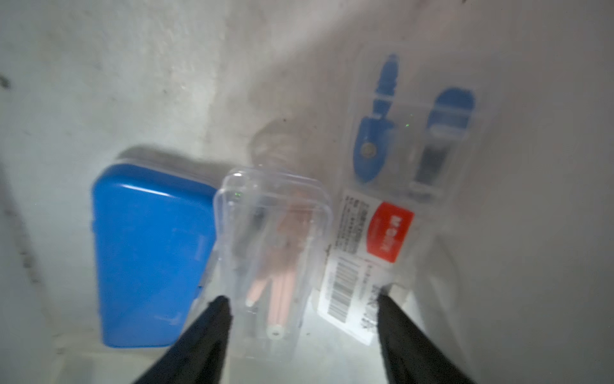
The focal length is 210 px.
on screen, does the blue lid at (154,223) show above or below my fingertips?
above
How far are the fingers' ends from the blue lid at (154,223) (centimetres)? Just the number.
9
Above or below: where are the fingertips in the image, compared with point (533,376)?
above
